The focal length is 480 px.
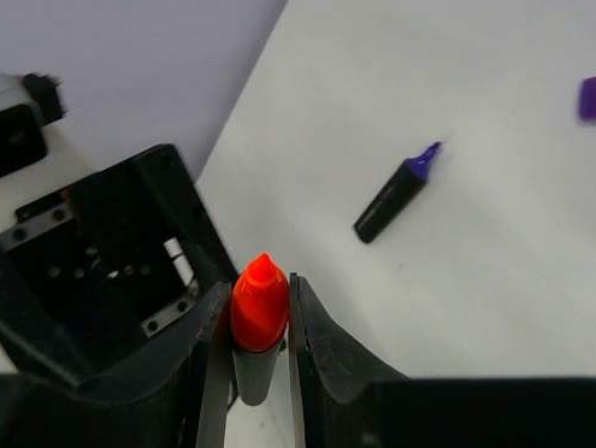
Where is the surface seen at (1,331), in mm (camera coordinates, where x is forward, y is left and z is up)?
(206, 133, -48)

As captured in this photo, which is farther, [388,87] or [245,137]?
[245,137]

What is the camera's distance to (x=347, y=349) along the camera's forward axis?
0.086 meters

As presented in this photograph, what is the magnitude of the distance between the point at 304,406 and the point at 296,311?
0.259 feet

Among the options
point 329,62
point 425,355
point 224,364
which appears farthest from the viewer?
point 329,62

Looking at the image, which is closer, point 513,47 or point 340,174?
point 513,47

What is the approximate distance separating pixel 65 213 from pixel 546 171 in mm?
274

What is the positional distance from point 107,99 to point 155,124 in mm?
76

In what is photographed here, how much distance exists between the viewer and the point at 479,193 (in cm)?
32.5

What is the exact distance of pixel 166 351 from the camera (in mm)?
86

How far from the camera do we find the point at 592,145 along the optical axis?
10.80 inches

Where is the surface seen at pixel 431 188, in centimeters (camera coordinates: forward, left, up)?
(35.8, -9.9, 2.6)

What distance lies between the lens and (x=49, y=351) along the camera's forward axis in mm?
192

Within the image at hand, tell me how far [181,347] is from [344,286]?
32.5cm

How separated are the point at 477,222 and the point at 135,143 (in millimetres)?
536

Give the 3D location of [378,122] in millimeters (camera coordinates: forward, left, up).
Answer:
(425, -71, 90)

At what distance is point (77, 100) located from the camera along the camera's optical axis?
0.636m

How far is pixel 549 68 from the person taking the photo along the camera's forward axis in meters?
0.307

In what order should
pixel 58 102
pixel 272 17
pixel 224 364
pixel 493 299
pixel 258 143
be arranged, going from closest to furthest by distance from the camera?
pixel 224 364, pixel 58 102, pixel 493 299, pixel 258 143, pixel 272 17

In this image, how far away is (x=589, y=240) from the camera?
0.262 m

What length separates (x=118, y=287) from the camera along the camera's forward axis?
0.247 metres

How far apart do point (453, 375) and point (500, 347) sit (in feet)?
0.120

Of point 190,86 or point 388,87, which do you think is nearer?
point 388,87
